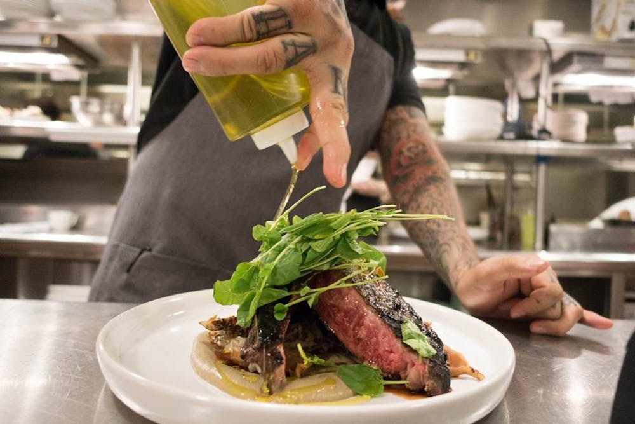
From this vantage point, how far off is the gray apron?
Roughly 87.1 cm
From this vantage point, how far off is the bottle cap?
Roughly 56.5 cm
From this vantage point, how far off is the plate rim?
Roughly 41.4 cm
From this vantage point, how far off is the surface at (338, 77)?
Roughly 56.9 cm
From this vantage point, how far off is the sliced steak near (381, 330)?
Roughly 51.4 cm
